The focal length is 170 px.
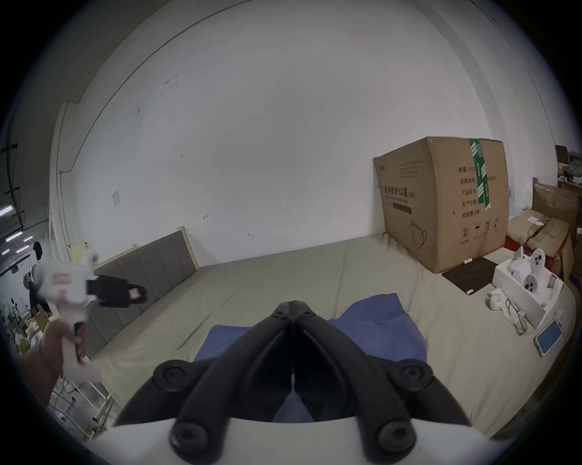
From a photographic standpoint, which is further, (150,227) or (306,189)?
(150,227)

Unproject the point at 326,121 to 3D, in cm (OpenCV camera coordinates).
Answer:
(23.0, -71.0, 93.9)

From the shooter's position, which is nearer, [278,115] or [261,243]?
[278,115]

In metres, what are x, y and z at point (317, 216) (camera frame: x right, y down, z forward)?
(0.174, -0.110, 1.112)

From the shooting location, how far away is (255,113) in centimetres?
97.4

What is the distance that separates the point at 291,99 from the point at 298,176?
550mm

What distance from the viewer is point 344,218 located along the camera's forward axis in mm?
1093

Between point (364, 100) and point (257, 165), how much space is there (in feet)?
2.830

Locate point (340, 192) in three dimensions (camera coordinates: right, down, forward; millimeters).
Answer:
(316, -255, 1054)

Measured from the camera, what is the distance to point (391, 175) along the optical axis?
0.774 meters

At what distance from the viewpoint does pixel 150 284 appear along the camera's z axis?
0.820m

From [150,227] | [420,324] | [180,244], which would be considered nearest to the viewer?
[420,324]

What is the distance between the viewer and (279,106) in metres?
0.945

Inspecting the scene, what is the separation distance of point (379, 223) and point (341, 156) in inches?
20.28

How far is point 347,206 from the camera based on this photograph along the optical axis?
3.508 feet

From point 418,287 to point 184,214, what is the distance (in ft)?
5.143

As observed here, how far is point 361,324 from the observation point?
391 millimetres

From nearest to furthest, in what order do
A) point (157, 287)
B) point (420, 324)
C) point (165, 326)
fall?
point (420, 324) → point (165, 326) → point (157, 287)

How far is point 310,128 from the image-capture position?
96.6 cm

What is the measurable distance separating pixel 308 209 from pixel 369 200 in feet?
1.343

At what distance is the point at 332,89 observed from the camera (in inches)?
33.99

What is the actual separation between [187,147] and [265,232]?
930 mm

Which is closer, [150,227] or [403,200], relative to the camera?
[403,200]
